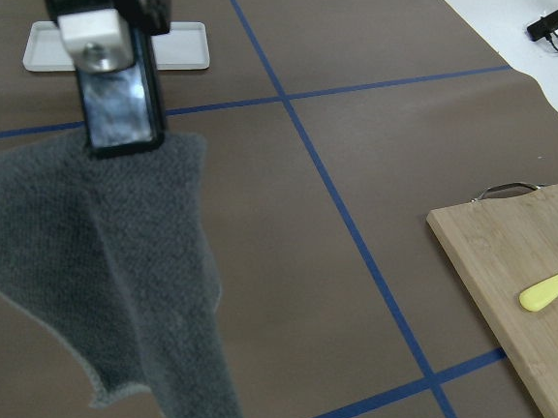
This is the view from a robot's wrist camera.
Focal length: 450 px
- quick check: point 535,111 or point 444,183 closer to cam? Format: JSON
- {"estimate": "point 444,183"}
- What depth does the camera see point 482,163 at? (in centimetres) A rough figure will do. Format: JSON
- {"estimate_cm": 57}
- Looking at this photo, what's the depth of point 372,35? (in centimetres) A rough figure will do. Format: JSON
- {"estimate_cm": 74}
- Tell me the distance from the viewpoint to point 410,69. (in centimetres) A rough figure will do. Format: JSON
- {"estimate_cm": 69}
